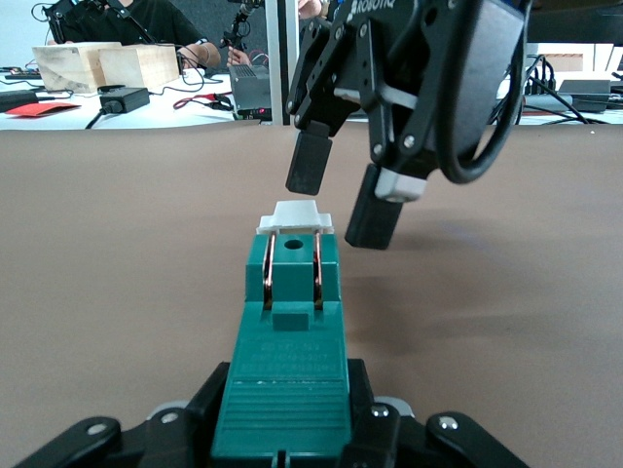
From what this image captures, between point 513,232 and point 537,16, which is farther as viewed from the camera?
point 537,16

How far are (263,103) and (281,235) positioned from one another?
1.771 feet

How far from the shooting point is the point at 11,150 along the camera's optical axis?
1.562ft

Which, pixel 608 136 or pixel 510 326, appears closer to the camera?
pixel 510 326

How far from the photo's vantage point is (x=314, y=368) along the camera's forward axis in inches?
5.31

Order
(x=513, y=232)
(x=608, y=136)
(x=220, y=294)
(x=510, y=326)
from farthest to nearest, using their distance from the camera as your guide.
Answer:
(x=608, y=136)
(x=513, y=232)
(x=220, y=294)
(x=510, y=326)

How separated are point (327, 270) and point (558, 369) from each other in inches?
4.58

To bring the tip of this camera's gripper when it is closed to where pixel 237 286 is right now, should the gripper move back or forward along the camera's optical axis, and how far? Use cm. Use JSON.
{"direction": "forward", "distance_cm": 6.4}

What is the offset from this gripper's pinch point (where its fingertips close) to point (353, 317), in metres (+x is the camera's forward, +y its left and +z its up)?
(0.040, -0.032, 0.019)

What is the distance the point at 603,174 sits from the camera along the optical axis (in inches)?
15.33

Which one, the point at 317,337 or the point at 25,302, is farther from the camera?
the point at 25,302

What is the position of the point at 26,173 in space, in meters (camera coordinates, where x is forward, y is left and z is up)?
(0.406, 0.313, 0.071)

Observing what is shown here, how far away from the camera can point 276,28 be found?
465 mm

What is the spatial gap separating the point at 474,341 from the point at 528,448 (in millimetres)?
54

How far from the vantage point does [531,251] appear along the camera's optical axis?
261 mm

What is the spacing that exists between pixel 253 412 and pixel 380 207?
0.100 meters

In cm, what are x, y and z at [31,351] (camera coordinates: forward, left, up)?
(18.4, 13.9, -5.6)

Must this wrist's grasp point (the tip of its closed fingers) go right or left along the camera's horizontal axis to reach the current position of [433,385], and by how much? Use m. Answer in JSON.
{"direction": "right", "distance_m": 0.063}

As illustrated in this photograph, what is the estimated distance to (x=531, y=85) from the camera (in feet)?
2.146

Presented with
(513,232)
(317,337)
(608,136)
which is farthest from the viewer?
(608,136)

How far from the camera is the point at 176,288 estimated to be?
8.92 inches

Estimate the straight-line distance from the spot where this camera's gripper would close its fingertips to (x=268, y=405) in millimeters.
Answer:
43

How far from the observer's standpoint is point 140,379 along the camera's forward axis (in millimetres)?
169

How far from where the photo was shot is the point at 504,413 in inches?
6.01

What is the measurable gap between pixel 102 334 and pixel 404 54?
19.6cm

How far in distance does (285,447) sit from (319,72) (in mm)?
182

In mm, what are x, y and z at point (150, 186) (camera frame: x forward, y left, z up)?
(366, 160, 50)
